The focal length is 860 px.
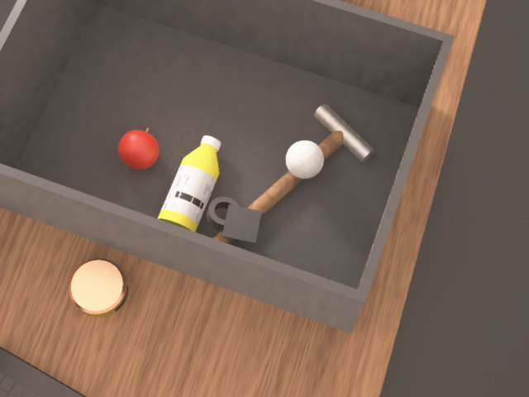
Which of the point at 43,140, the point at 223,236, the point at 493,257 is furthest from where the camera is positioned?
the point at 493,257

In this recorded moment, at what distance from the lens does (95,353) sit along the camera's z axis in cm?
128.3

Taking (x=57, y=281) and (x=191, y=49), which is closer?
(x=57, y=281)

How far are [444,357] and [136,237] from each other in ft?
3.191

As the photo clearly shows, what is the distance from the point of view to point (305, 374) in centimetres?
126.7

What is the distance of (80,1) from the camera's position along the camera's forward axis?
1408 millimetres

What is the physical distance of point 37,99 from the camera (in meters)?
1.374

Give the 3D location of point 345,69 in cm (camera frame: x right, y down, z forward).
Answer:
(12.8, -20.5, 137.3)

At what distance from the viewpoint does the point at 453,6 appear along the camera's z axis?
146.4cm

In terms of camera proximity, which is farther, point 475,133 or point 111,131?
point 475,133

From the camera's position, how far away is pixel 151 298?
1.308 metres

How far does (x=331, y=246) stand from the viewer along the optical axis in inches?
52.23

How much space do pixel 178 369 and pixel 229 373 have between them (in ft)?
0.249

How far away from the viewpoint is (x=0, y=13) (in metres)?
2.235

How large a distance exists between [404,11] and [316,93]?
0.710 feet

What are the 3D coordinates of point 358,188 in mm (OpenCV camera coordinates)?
(148, -15, 1357)

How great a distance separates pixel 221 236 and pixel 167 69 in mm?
313
